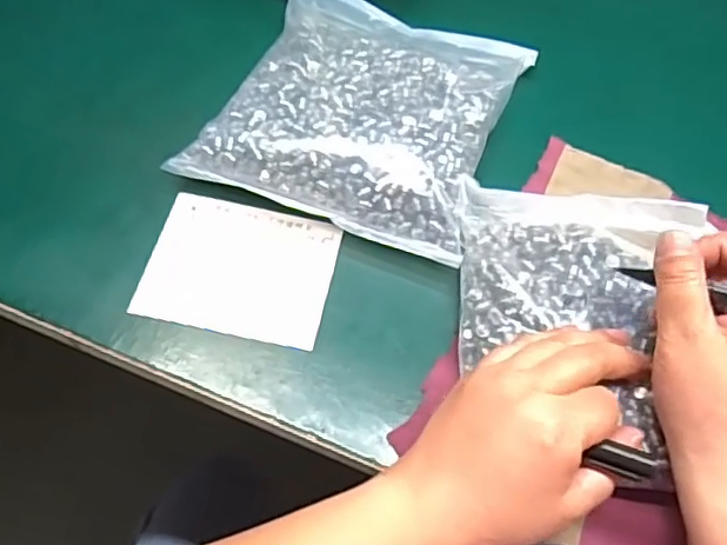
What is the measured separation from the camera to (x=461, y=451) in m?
0.304

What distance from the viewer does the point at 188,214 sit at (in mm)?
425

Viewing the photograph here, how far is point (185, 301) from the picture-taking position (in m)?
0.396

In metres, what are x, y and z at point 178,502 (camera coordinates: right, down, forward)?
(-0.175, 0.217, 0.647)

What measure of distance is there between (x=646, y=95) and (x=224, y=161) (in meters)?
0.348

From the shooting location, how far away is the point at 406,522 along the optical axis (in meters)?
0.301

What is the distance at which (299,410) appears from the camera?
14.61 inches

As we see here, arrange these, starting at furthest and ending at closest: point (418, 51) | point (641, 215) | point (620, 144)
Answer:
1. point (620, 144)
2. point (418, 51)
3. point (641, 215)

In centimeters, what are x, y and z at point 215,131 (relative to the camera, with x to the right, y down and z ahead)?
(-9.3, -8.8, 42.3)

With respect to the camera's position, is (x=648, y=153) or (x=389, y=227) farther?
(x=648, y=153)

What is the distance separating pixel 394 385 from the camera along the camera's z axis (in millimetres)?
380

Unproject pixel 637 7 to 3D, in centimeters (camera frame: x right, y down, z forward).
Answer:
(24.2, -23.5, 59.2)

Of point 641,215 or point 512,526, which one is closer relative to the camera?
point 512,526

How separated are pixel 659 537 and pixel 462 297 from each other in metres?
0.158

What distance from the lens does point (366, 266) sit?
0.418 meters

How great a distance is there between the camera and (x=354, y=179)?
406mm

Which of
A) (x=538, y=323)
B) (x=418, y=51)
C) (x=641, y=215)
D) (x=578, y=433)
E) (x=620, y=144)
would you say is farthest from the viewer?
(x=620, y=144)

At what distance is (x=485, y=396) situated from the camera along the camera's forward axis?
305 millimetres

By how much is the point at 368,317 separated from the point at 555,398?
5.21 inches

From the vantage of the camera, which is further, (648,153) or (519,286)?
(648,153)

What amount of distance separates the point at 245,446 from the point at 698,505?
1.424 feet

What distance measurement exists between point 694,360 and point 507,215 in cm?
15.0

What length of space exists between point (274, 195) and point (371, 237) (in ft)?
0.215
